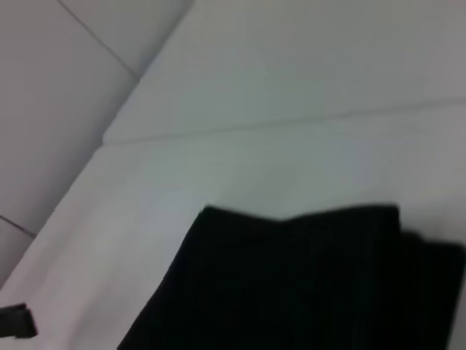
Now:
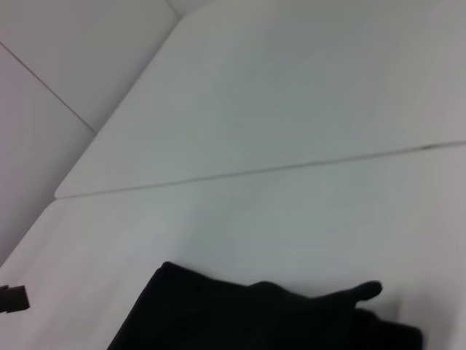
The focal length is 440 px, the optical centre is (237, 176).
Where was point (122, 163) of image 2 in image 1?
[164, 109]
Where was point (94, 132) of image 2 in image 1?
[136, 77]
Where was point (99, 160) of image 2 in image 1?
[142, 105]
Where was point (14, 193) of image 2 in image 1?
[64, 137]
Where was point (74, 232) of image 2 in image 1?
[121, 175]
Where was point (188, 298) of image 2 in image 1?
[231, 236]
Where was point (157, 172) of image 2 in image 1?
[199, 117]
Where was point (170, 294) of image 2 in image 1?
[213, 233]
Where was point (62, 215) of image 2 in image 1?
[109, 158]
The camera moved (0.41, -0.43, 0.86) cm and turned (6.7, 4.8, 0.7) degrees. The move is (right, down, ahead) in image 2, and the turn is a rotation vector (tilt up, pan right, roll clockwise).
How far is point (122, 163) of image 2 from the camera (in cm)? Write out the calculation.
In image 1: (164, 109)
Lens distortion: small
Corrected for the turn = (164, 109) rotated by (-6.7, -4.8, -0.7) degrees = (126, 161)
Shift in x = 126 - 122 = 4 px, too small to triangulate
Depth ≈ 74.3 cm
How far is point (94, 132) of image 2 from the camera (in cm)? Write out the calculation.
In image 1: (136, 77)
Lens distortion: small
Corrected for the turn = (136, 77) rotated by (-6.7, -4.8, -0.7) degrees = (98, 130)
Shift in x = 98 - 94 = 4 px, too small to triangulate
Depth ≈ 96.5 cm
